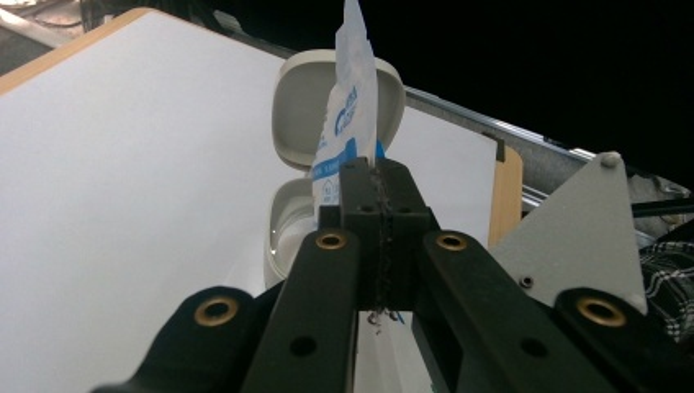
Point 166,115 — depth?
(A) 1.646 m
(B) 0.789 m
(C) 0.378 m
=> C
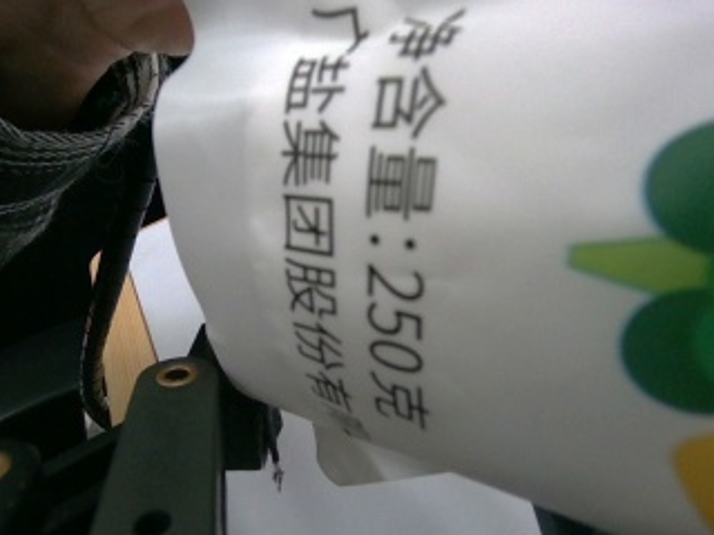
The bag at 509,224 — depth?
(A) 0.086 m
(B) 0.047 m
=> B
